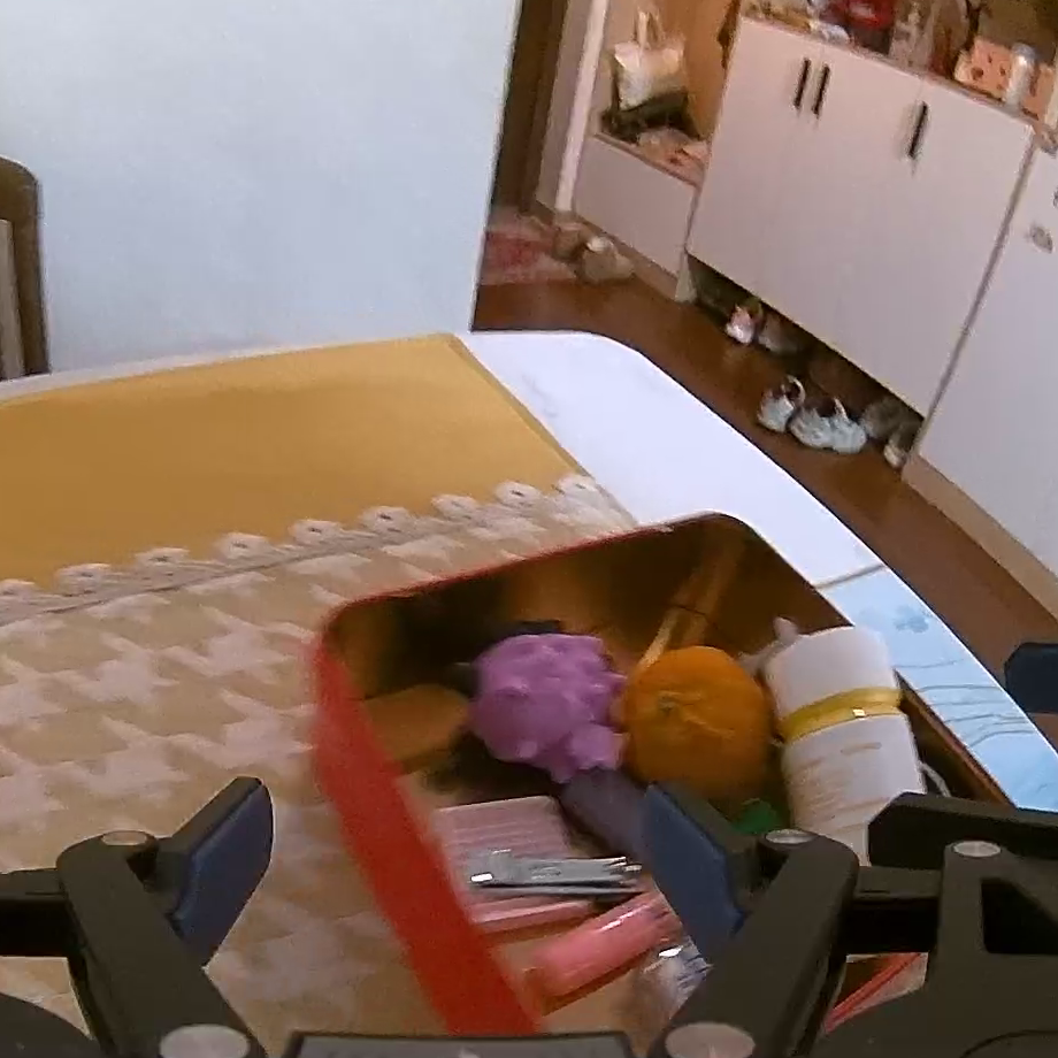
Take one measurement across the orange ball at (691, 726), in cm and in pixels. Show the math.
Actual size ≈ 5.2 cm
Edge pixels: (621, 728), (777, 724)
Apparent size = √((777 − 621)² + (728 − 724)²) = 156 px
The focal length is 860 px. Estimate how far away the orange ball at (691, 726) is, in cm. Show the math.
Depth = focal length × actual size / apparent size = 860 × 5.2 / 156 = 28.7 cm
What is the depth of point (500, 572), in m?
0.293
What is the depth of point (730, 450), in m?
0.500
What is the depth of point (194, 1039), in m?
0.059
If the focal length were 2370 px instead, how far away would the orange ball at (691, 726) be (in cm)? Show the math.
Depth = focal length × actual size / apparent size = 2370 × 5.2 / 156 = 79.0 cm
